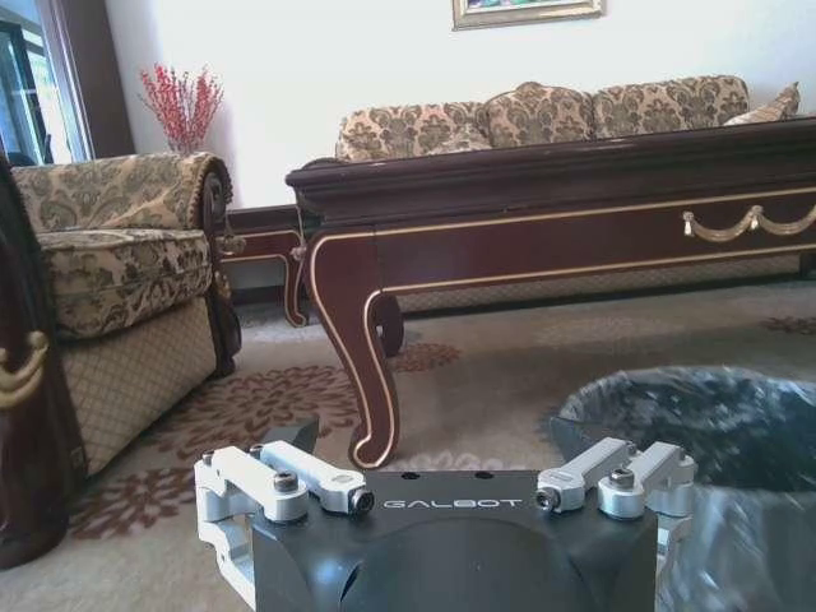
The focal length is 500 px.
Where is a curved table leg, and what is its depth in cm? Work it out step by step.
Position in the image: (344, 279)
Edge pixels: (335, 236), (385, 462)
Span in the image = √((385 - 335)² + (462 - 236)²) = 231 px
True span ≈ 39.5 cm
Depth = focal length × true span / span in the image = 500 × 39.5 / 231 = 85.5 cm
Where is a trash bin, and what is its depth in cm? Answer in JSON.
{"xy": [746, 423], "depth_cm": 44.9}
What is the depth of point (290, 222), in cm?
199.8
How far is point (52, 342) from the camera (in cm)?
75.5
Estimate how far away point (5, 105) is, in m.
2.35
